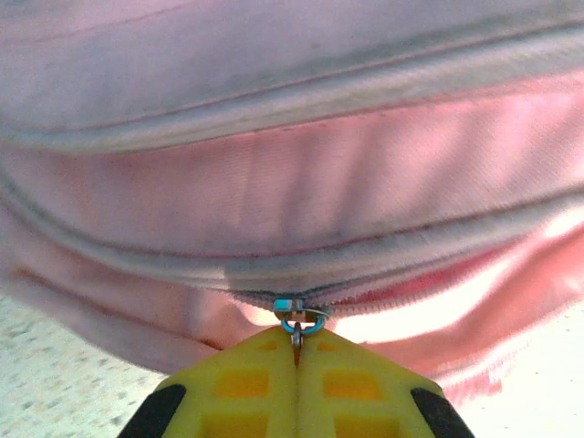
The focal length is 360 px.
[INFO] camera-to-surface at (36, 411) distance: 159 mm
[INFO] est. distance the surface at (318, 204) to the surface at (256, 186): 17 mm
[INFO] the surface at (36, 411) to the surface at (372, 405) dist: 173 mm
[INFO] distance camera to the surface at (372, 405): 58 mm
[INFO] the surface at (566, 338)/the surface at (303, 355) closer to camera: the surface at (303, 355)
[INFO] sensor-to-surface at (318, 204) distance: 94 mm
